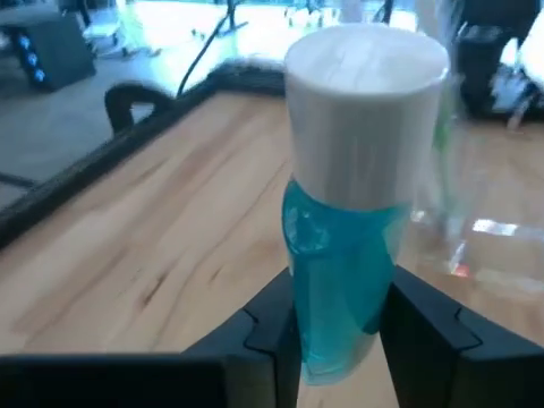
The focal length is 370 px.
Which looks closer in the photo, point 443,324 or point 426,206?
point 443,324

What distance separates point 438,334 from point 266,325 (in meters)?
0.030

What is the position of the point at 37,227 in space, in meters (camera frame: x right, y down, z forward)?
(-0.204, 0.021, 0.341)

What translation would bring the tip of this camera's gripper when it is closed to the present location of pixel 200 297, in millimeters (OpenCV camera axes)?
(-70, 45, 152)

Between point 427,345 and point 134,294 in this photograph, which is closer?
point 427,345

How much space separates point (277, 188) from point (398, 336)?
28.3 cm

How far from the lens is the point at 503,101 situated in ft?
1.405

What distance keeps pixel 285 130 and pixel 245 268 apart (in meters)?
0.226

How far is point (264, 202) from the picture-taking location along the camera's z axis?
0.341 metres

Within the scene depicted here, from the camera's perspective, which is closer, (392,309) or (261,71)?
(392,309)

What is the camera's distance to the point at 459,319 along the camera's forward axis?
0.215 ft

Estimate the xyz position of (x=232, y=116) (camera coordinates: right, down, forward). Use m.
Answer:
(-0.051, -0.117, 0.500)

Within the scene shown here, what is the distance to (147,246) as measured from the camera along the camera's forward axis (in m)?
0.308

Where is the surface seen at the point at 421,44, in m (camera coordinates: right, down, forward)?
(0.021, -0.022, 0.050)

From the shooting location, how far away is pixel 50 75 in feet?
10.257

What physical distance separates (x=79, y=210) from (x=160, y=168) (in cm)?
8.8

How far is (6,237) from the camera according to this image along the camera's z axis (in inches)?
12.76

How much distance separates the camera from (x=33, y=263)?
0.997 feet

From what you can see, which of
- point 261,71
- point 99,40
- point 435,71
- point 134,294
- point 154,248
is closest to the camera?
point 435,71

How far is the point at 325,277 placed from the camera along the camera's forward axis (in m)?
0.066

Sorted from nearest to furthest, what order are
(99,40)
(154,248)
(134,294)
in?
(134,294), (154,248), (99,40)

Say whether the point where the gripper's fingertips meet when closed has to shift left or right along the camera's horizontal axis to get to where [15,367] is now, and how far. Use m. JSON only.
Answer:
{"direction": "left", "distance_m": 0.045}

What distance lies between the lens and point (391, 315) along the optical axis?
0.084 m

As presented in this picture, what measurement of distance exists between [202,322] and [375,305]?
185 mm

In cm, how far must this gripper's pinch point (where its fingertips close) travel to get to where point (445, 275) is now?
18.0

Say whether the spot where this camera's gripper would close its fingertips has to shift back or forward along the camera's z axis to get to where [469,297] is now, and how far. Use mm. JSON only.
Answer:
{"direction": "forward", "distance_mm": 127}

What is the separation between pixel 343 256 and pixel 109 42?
447.0 centimetres
